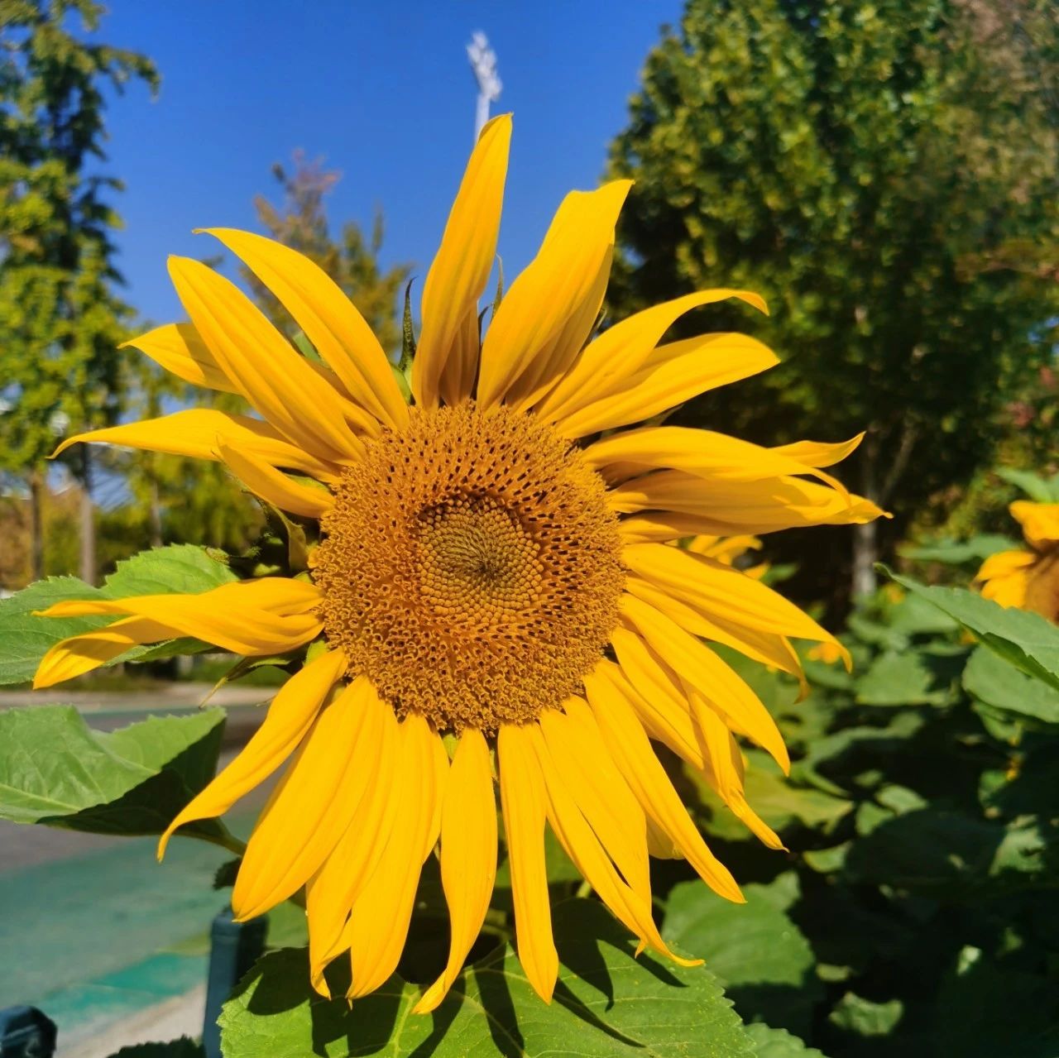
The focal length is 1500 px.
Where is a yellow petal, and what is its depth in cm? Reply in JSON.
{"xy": [352, 845], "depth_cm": 42.7}
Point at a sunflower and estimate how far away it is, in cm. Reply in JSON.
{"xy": [475, 581], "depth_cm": 48.9}
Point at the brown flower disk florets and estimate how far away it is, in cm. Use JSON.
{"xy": [469, 567], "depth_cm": 49.0}
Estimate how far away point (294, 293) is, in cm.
43.3
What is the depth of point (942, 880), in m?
0.641
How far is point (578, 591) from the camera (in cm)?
48.8
